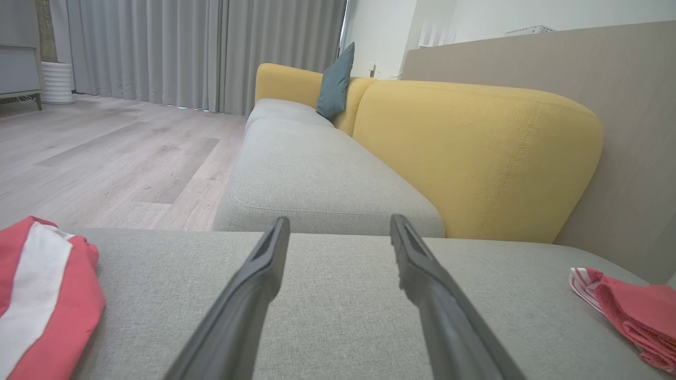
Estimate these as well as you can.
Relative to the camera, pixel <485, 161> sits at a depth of 62.0 centimetres.
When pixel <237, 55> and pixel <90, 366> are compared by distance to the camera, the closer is pixel <90, 366>.
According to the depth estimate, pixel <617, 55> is 61.4 centimetres from the camera.
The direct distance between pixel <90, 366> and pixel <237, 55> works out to 362.6 centimetres.
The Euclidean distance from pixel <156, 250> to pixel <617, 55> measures 108.0 centimetres.
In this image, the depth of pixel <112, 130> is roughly 184.6 centimetres.
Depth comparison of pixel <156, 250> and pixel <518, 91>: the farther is pixel <518, 91>.
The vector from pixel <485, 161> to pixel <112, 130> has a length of 240.5 centimetres.
